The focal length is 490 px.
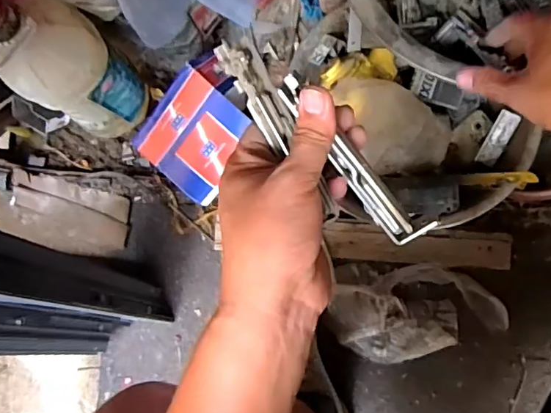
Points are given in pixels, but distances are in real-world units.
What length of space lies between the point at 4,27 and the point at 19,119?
33.8 centimetres

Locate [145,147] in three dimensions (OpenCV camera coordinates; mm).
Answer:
(-213, -97, 826)

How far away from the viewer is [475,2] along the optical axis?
56.0 cm

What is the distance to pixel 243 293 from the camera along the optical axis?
28.5 cm

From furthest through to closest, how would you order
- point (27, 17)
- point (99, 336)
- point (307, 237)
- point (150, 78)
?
point (150, 78), point (99, 336), point (27, 17), point (307, 237)

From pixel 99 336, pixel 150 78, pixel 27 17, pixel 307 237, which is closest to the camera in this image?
pixel 307 237

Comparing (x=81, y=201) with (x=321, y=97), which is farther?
(x=81, y=201)

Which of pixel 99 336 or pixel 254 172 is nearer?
pixel 254 172

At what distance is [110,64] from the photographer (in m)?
0.752

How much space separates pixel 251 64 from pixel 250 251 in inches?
5.23

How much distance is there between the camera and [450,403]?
2.625 feet

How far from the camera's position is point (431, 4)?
2.006 feet

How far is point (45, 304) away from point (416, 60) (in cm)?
48.4

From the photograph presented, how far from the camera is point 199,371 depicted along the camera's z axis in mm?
290

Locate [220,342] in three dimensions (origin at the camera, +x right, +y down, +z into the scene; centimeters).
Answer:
(-3.1, 7.8, 28.6)

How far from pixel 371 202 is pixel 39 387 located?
2.757 ft

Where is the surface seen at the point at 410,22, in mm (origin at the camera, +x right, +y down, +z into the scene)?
(163, -222, 582)

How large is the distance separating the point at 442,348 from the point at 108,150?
68.5cm

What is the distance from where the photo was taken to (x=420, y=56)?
50.3 cm

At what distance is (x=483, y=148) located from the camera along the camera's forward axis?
75.0 centimetres

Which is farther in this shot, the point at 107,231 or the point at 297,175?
the point at 107,231

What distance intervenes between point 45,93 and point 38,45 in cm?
7.7

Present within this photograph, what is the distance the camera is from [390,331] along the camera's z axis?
809 millimetres
